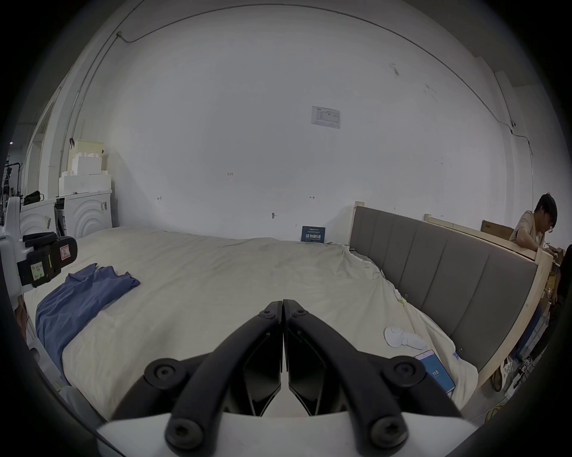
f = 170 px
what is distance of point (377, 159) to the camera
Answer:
Close to 115.6cm.
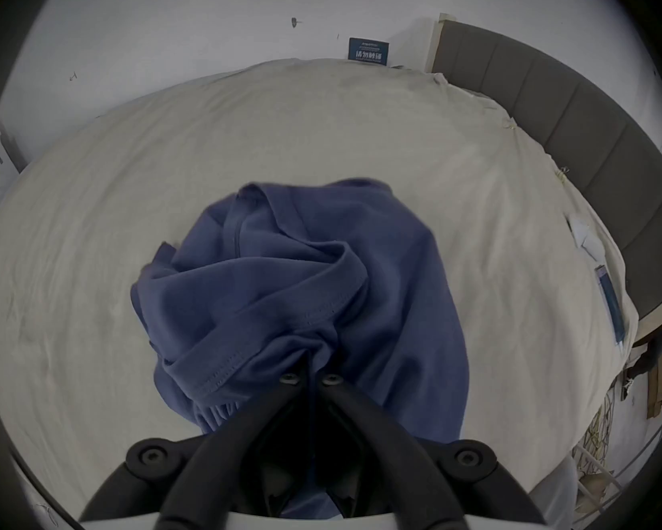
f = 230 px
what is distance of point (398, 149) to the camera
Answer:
Close to 27.6cm.
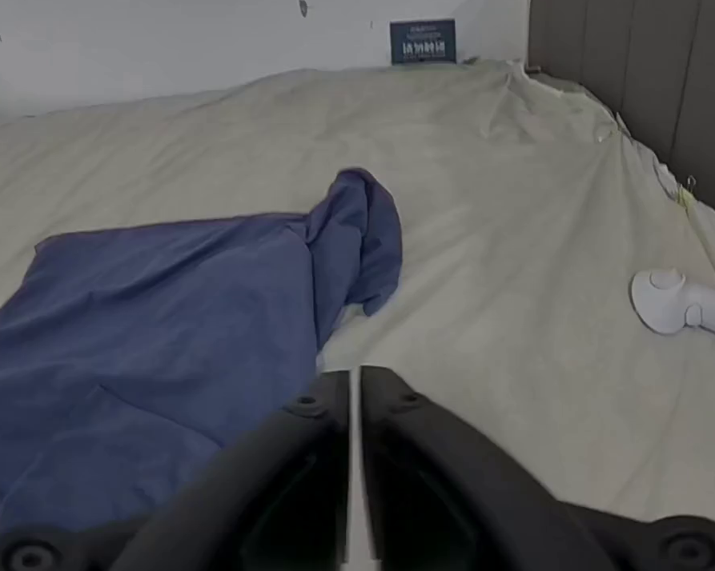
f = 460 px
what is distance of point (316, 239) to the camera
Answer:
Close to 46.0cm.
